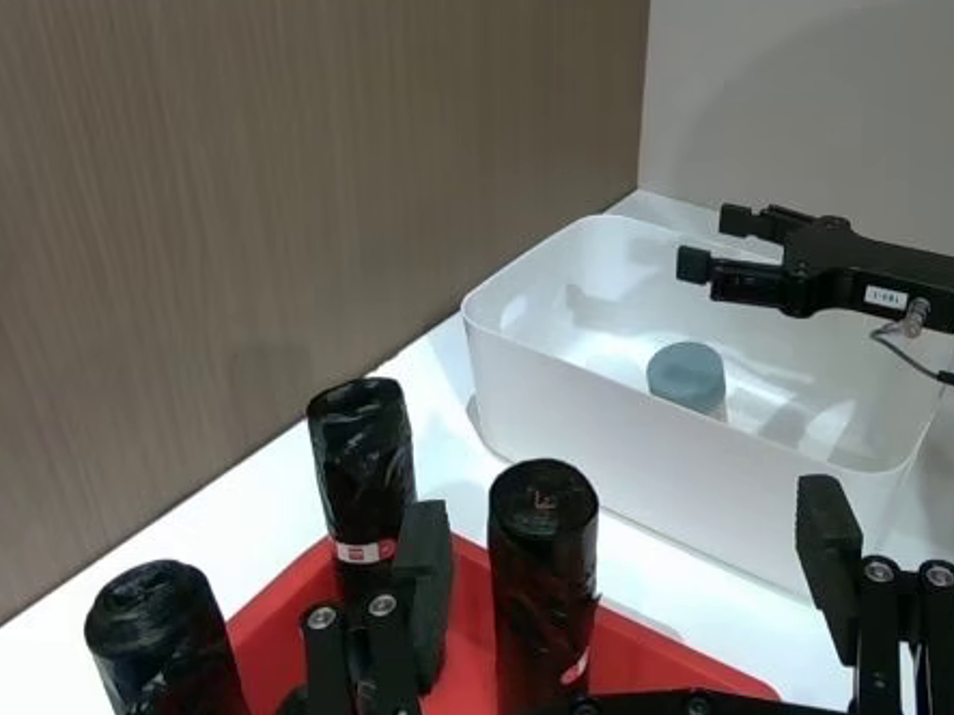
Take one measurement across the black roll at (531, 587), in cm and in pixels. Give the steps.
Physical size ~ 4.3 cm
Edge pixels: (494, 587), (595, 587)
Apparent size = 595 - 494 = 101 px
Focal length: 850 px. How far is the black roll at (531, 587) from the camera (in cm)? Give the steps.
Distance from the camera = focal length * physical size / apparent size = 850 * 4.3 / 101 = 36.2 cm
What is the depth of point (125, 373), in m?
0.50
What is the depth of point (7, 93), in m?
0.40
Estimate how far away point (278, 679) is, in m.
0.42
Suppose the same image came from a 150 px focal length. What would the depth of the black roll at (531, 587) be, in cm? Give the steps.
Distance from the camera = focal length * physical size / apparent size = 150 * 4.3 / 101 = 6.4 cm
